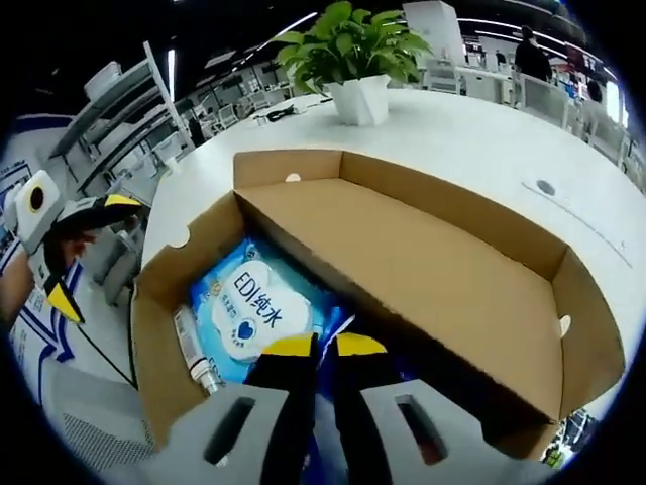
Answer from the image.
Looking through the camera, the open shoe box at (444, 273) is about 0.106 meters away.
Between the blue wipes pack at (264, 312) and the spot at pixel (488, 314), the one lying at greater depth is the blue wipes pack at (264, 312).
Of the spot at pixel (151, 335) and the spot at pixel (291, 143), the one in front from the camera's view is the spot at pixel (151, 335).
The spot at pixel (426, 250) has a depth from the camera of 0.130 meters.
